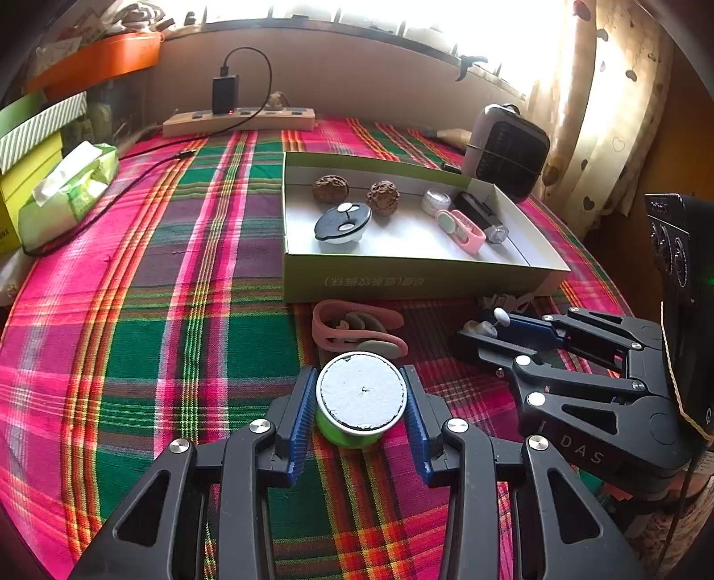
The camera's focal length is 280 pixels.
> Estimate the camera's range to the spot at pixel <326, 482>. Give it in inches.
3.9 inches
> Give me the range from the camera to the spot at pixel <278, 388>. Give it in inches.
4.8 inches
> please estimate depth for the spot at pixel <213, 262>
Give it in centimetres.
16.1 centimetres
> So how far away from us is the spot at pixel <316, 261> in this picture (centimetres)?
12.9 centimetres
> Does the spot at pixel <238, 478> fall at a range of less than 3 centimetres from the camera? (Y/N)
N
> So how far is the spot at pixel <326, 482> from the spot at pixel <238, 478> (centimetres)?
5.7 centimetres
